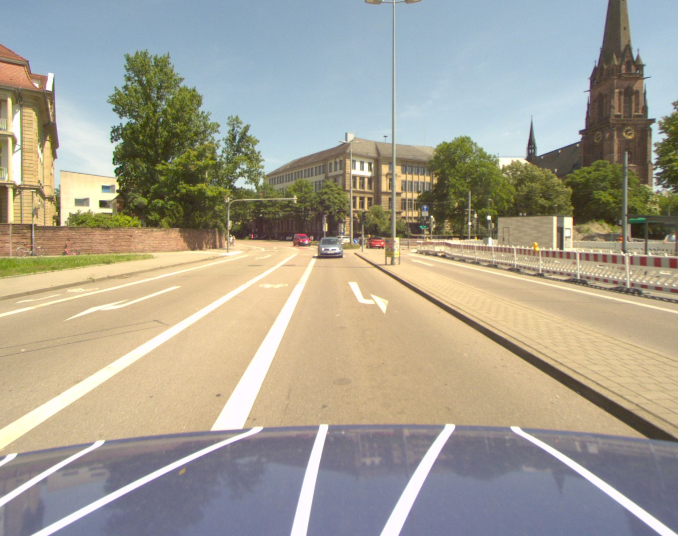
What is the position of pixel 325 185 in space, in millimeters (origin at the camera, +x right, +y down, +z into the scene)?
(-2854, -16984, 75019)

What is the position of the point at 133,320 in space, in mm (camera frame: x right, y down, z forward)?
(-4328, 1094, 7793)

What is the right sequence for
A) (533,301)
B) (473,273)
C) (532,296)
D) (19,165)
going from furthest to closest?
(19,165), (473,273), (532,296), (533,301)

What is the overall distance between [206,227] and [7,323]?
36.7 m

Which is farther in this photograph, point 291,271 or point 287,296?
point 291,271

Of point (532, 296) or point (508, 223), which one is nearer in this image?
point (532, 296)

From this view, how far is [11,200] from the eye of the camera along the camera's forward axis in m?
31.6

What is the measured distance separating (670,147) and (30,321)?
66348 millimetres

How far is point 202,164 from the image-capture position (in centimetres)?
3643

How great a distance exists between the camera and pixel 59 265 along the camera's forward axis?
714 inches

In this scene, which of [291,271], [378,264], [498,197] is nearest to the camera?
[291,271]

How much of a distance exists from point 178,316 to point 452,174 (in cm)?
6841

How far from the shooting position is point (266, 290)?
11.7m

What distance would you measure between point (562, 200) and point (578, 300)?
70.8 m

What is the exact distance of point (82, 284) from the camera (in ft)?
42.7

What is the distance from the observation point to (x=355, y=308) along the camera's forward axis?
8.51 meters

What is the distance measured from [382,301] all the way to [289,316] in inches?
101

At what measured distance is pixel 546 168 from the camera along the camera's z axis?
73.5 meters

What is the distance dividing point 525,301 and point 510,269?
871cm

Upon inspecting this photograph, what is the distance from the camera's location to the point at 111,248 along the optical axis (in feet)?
97.7

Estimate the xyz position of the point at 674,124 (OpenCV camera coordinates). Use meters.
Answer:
(43.26, -18.53, 48.68)

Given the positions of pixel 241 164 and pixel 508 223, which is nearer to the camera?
pixel 508 223

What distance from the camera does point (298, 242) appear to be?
5482 cm
